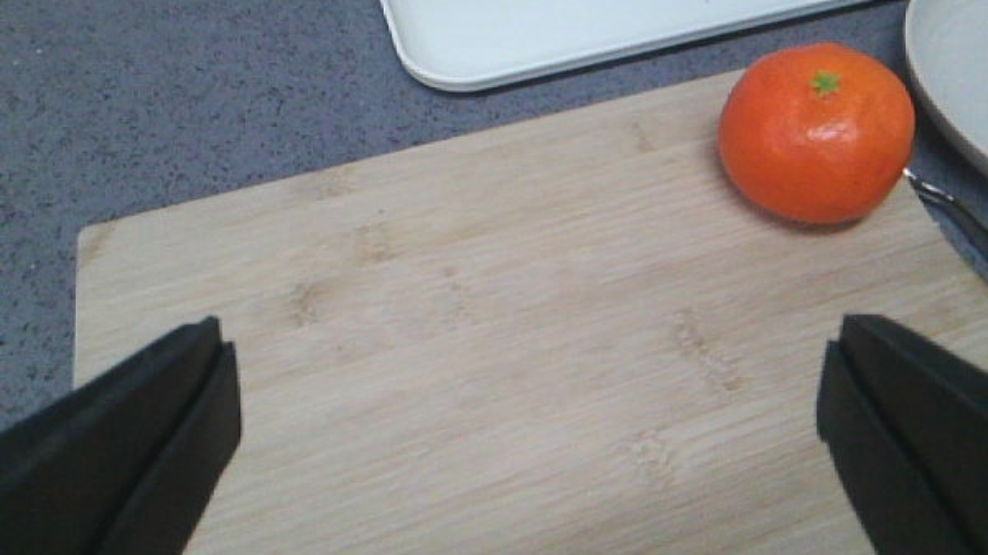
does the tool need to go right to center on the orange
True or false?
True.
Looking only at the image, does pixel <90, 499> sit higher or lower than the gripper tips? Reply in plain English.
In the image, pixel <90, 499> appears lower than the gripper tips.
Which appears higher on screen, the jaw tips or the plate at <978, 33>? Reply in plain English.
In the camera image, the plate at <978, 33> appears higher than the jaw tips.
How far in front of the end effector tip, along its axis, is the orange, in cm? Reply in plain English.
The gripper's remaining advance to be level with the orange is 18.6 centimeters.
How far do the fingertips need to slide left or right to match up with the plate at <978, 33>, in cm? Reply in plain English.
The left/right gap between the gripper fingers and the plate at <978, 33> measures 23.6 centimeters to the right.
